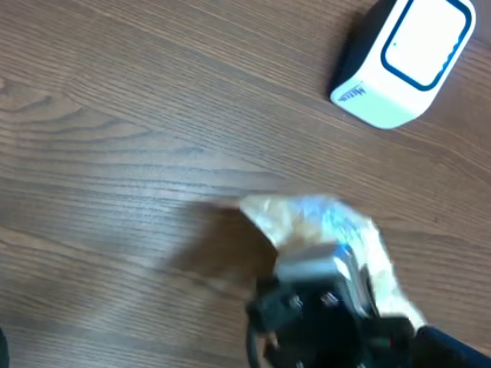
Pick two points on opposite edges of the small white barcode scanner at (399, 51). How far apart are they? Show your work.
Physical size ~ 10.2 cm
Edges: (359, 28), (446, 78)
Size in the image = sqrt((446 - 359)**2 + (78 - 28)**2) = 100 px
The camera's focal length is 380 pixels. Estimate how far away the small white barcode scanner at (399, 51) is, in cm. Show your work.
Depth = focal length * physical size / size in the image = 380 * 10.2 / 100 = 38.8 cm
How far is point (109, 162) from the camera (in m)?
0.35
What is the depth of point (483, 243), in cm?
48.8
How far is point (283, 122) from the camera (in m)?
0.41
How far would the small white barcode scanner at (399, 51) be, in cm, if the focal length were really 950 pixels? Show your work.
Depth = focal length * physical size / size in the image = 950 * 10.2 / 100 = 96.9 cm
